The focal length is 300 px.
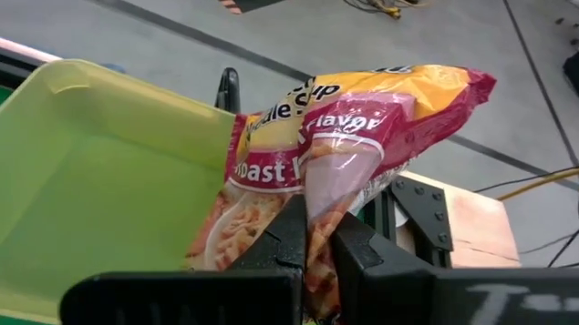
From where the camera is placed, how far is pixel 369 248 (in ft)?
0.225

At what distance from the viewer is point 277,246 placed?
6.9 centimetres

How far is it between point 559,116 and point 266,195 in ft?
10.279

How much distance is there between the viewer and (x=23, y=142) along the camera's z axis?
0.530ft

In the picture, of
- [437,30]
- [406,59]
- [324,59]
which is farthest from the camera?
[437,30]

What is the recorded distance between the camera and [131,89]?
0.185 m

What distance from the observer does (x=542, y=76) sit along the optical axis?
261.6 centimetres

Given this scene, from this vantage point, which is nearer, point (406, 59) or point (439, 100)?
point (439, 100)

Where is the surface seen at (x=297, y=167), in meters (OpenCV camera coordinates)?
(0.003, 0.002, 0.121)

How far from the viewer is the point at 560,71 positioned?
2.780 metres

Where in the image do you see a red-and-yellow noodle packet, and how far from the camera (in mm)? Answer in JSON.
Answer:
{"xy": [345, 135], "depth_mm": 99}

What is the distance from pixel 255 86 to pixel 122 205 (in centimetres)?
133.8

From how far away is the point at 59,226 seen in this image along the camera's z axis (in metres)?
0.187

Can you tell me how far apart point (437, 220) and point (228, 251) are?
21.4cm

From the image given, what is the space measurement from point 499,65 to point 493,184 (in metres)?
1.303

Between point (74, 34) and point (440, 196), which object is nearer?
point (440, 196)

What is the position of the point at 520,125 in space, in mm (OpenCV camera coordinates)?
(1641, -266, 2116)

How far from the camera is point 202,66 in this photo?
1.434 meters
